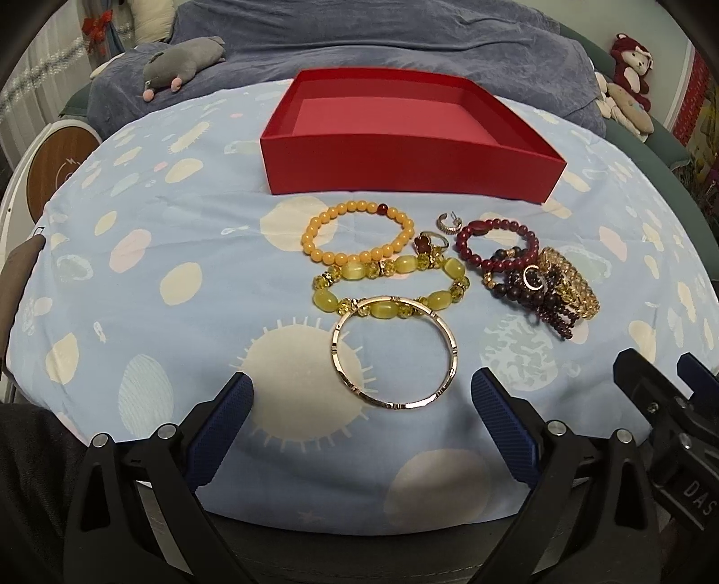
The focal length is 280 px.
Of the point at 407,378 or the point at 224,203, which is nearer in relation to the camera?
the point at 407,378

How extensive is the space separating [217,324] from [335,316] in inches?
2.58

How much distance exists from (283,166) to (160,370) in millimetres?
150

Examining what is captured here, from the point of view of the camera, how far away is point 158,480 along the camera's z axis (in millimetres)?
42

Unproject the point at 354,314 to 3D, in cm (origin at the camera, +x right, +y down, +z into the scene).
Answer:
(-0.3, 1.1, 14.3)

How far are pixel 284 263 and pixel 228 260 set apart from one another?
1.50 inches

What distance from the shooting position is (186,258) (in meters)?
0.161

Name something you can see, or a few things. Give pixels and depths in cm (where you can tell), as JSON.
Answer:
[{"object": "grey plush toy", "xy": [184, 59]}, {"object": "yellow-green stone bracelet", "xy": [391, 287]}, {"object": "empty red box", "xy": [404, 134]}, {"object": "blue spotted cloth", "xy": [179, 251], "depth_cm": 16.5}, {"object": "thin metal bangle", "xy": [394, 352]}, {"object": "dark red bead bracelet", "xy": [496, 247]}]

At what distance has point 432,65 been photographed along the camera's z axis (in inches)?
26.79

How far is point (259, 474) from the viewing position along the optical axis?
0.321 feet

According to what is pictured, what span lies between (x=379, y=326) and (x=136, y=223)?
9.03 inches

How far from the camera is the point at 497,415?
0.084 m

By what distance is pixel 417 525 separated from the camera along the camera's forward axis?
8.8 centimetres

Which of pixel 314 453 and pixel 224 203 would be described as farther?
pixel 224 203

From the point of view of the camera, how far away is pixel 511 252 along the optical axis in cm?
16.5

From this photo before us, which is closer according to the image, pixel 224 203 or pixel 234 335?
pixel 234 335

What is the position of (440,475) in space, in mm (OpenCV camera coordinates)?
(36, 81, 100)

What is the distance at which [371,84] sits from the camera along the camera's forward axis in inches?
11.89
